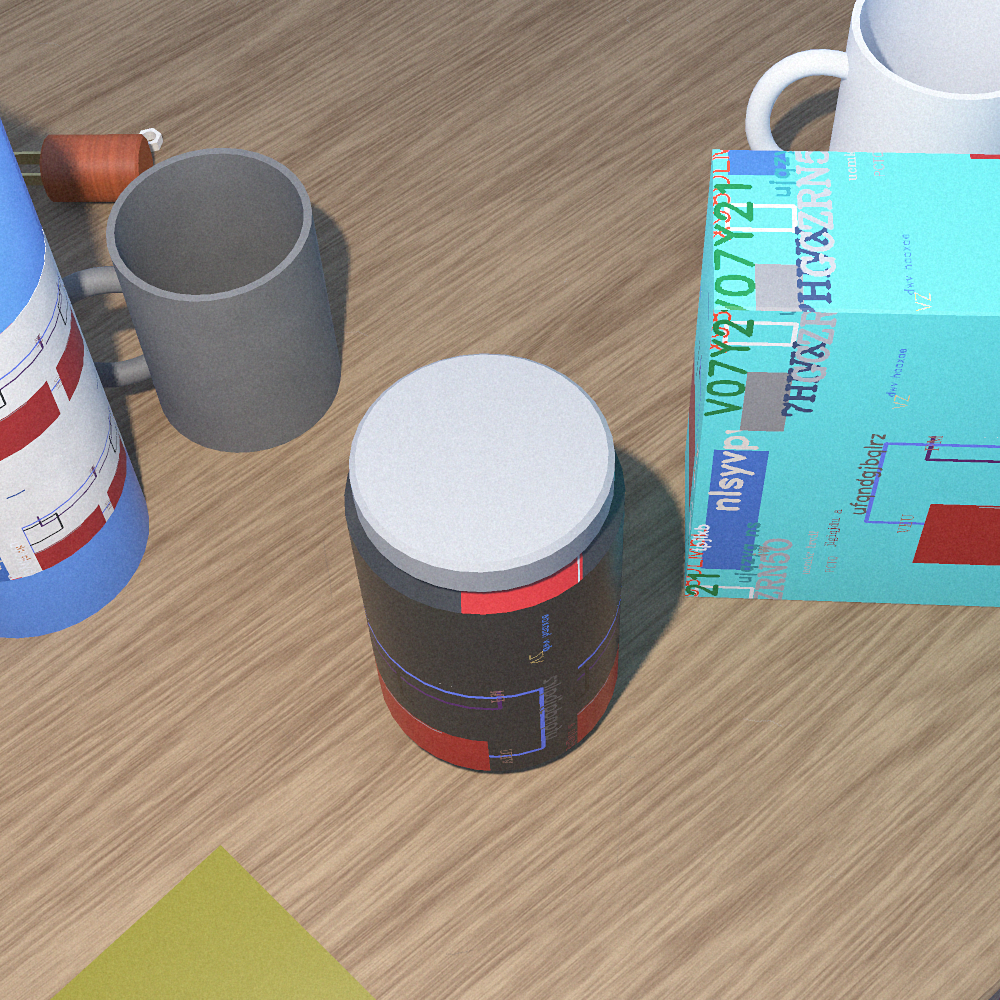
Of the jar @ x=489, y=557 and pixel x=898, y=27, the shallower in depth is the jar @ x=489, y=557.
The image puts the plug @ x=87, y=165 at a depth of 73.2 cm.
The mug @ x=235, y=340 and the jar @ x=489, y=557 are 17.8 cm apart.
The depth of the mug @ x=235, y=340 is 62.0 cm.
Measured from the camera, the nut @ x=154, y=137 sits behind pixel x=889, y=445 by 22.7 cm.
The distance from the camera to pixel x=694, y=62 exceeds that to pixel x=783, y=73 by 12.0 cm.
The distance from the camera to pixel x=283, y=144 is 77.0 cm.
